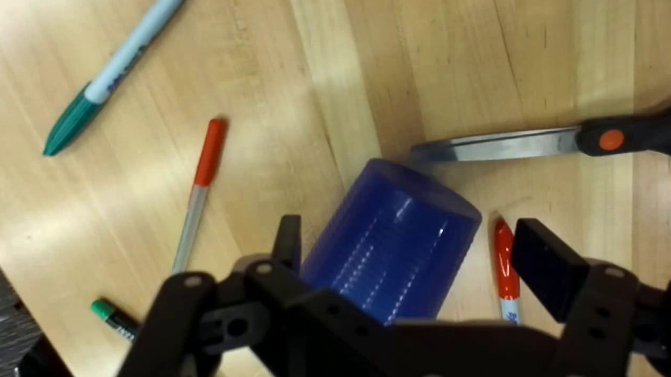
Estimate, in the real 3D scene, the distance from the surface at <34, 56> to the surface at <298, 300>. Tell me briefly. Looks like 227mm.
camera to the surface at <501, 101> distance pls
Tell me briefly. 205mm.
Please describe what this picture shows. The picture shows a black gripper above a light wooden surface on which rest a dark blue, cup-shaped object, several pens and markers with red or green caps, and a metal-bladed tool with a black handle.
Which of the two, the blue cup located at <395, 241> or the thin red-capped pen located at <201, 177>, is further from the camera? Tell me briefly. It's the thin red-capped pen.
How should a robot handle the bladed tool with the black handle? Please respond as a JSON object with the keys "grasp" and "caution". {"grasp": "Grip the tool by its black handle.", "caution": "Keep the metal blade end pointed away from people and avoid pressing on its edge."}
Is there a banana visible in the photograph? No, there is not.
